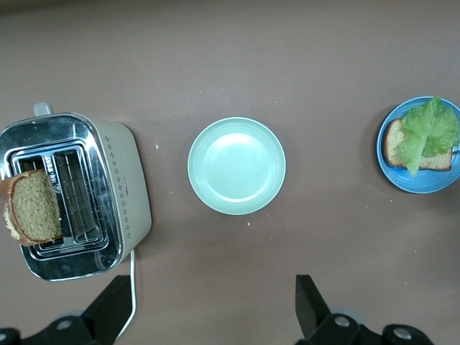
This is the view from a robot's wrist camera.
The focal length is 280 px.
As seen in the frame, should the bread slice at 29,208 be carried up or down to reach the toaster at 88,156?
up
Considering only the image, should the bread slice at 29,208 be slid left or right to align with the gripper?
right
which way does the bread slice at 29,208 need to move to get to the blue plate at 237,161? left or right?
right
